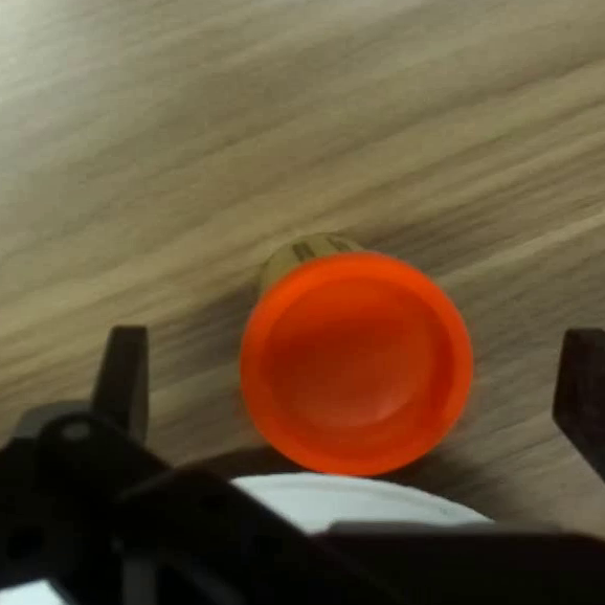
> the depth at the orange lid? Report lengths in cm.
17.1 cm.
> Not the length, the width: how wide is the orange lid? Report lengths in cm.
5.0 cm.
